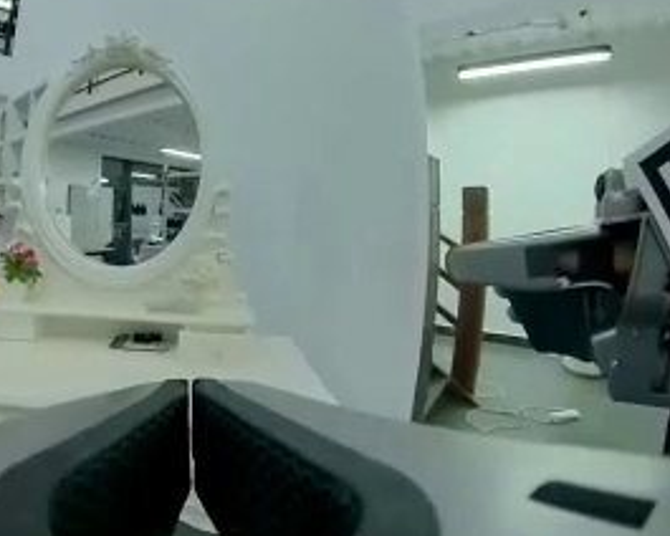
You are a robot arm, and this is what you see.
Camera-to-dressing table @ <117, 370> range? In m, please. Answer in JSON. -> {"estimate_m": 0.723}
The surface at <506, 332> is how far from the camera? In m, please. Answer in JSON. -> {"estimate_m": 3.714}
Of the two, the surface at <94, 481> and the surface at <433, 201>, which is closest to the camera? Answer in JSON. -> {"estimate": "surface at <94, 481>"}
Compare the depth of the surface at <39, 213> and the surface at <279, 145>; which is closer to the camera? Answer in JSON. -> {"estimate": "surface at <39, 213>"}
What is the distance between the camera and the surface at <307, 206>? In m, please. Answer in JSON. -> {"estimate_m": 1.190}
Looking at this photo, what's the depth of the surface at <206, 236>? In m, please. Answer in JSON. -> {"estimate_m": 0.962}
